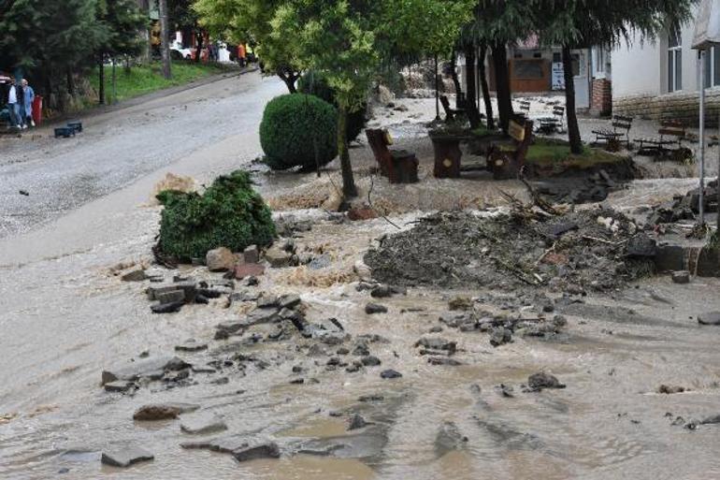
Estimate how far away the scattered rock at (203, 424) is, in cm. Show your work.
Opposite edges: (180, 427), (224, 420)
Physical span: about 28.8 cm
Apparent span = sqrt((224 - 180)^2 + (427 - 420)^2) = 45 px
Focal length: about 1110 px
Depth = focal length * physical span / apparent span = 1110 * 28.8 / 45 = 710.4 cm
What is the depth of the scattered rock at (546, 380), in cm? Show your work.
Opposite edges: (529, 387), (565, 384)
Physical span: about 25.5 cm
Apparent span = sqrt((565 - 529)^2 + (387 - 384)^2) = 36 px
Depth = focal length * physical span / apparent span = 1110 * 25.5 / 36 = 786.2 cm
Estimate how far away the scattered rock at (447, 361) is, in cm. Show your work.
Opposite edges: (427, 361), (462, 363)
Physical span: about 27.5 cm
Apparent span = sqrt((462 - 427)^2 + (363 - 361)^2) = 35 px
Depth = focal length * physical span / apparent span = 1110 * 27.5 / 35 = 872.1 cm
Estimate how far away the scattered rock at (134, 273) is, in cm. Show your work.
Opposite edges: (120, 279), (147, 274)
Physical span: about 30.6 cm
Apparent span = sqrt((147 - 120)^2 + (279 - 274)^2) = 27 px
Depth = focal length * physical span / apparent span = 1110 * 30.6 / 27 = 1258.0 cm
